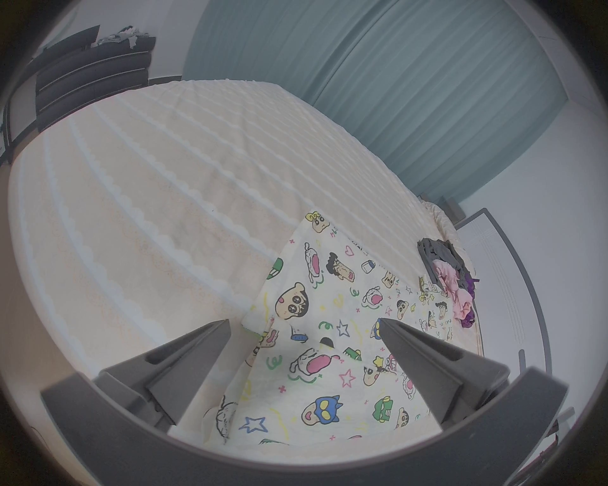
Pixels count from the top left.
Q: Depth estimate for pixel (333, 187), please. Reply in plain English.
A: The camera is 422 millimetres from pixel (333, 187).
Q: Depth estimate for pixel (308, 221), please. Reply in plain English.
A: The camera is 293 millimetres from pixel (308, 221).
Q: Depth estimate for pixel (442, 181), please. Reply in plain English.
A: The camera is 1279 millimetres from pixel (442, 181).
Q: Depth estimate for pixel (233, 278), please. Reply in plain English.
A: The camera is 181 millimetres from pixel (233, 278).
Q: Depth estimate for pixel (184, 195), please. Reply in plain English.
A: The camera is 195 millimetres from pixel (184, 195).
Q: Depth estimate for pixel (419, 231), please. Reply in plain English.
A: The camera is 684 millimetres from pixel (419, 231).
